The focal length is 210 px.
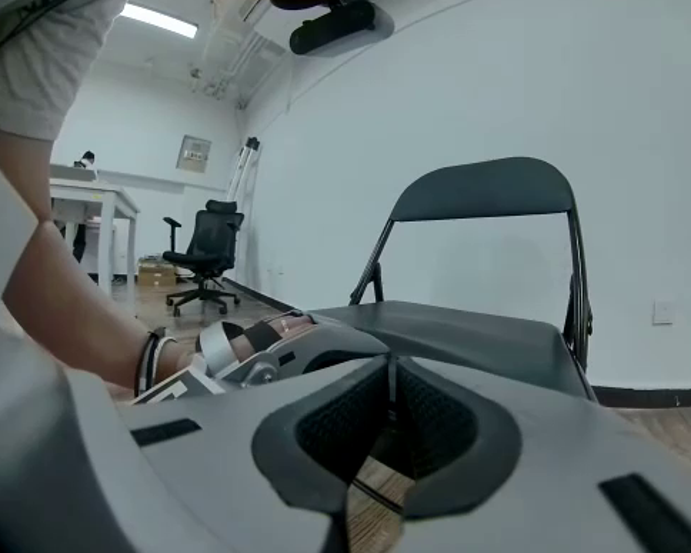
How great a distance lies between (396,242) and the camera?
3.226 feet

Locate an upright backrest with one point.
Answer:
(486, 187)

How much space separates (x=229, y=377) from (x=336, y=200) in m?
1.274

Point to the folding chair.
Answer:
[577, 282]

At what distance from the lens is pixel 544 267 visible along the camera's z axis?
0.541 meters

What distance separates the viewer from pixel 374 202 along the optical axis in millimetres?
1063

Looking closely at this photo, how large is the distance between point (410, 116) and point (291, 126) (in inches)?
52.09

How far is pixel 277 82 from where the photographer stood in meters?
2.091

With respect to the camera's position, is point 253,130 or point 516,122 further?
point 253,130

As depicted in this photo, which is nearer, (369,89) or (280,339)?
(280,339)

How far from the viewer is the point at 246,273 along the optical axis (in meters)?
2.456

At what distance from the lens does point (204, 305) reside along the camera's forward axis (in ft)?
6.144

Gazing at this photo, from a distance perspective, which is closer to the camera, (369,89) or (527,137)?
(527,137)

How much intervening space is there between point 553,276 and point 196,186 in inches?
153.39

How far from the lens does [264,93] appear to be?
2364 mm

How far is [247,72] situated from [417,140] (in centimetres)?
308.8

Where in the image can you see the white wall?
[671,96]

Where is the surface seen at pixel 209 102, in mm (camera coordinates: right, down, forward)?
(-2303, -2599, 2579)

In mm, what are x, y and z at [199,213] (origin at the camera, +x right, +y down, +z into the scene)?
(-1468, -570, 1948)

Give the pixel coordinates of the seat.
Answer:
(473, 336)

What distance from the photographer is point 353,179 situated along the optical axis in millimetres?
1172
